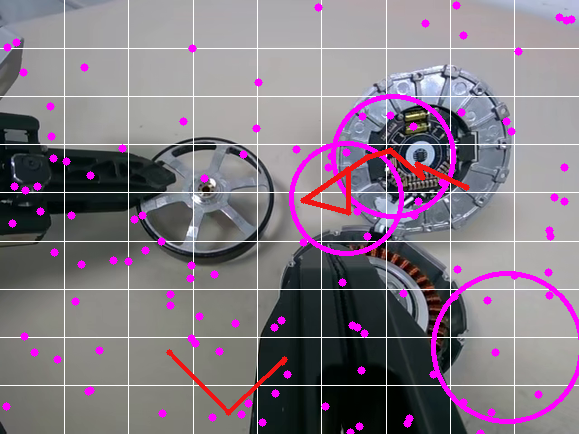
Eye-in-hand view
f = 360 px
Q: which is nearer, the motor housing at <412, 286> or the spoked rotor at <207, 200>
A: the motor housing
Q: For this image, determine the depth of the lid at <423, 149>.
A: 188 millimetres
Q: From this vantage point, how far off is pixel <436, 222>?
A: 195 millimetres
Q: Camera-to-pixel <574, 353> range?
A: 176 millimetres
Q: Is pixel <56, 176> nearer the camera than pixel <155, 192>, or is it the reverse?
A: pixel <56, 176>
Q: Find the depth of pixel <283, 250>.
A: 219 millimetres
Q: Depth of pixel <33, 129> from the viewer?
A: 168 millimetres
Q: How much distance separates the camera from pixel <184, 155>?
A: 244 millimetres
